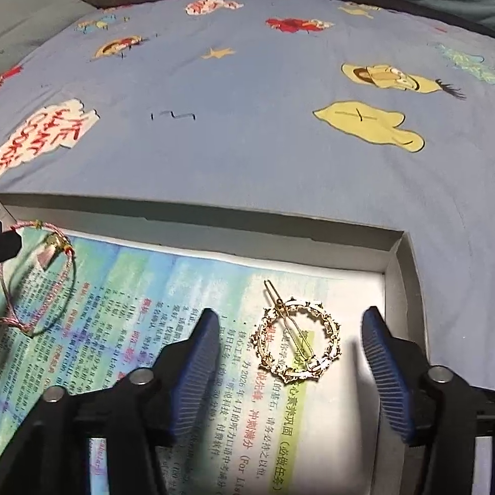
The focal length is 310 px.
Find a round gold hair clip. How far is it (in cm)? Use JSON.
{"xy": [310, 363], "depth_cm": 13.2}
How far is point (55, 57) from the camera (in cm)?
44.3
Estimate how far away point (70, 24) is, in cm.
62.0
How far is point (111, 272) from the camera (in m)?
0.163
